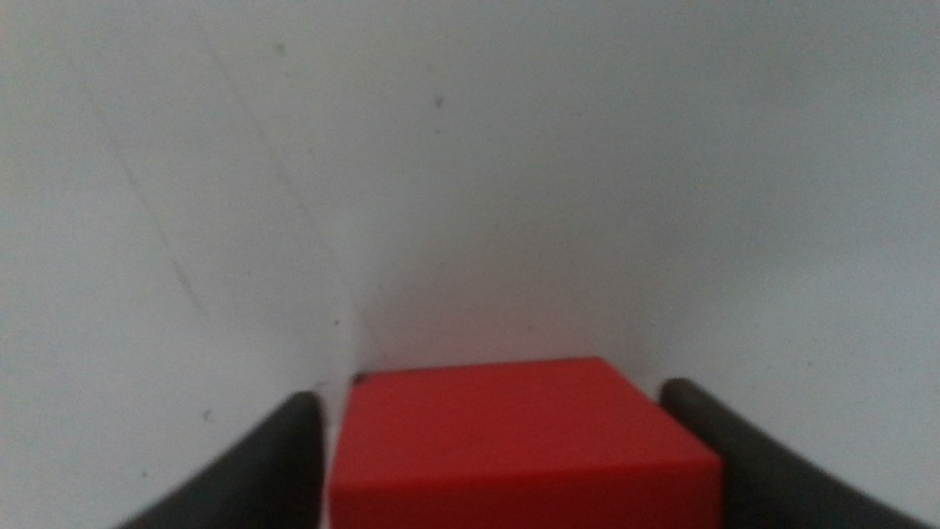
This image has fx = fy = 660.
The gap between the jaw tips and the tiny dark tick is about 4 cm.
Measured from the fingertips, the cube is 2 cm away.
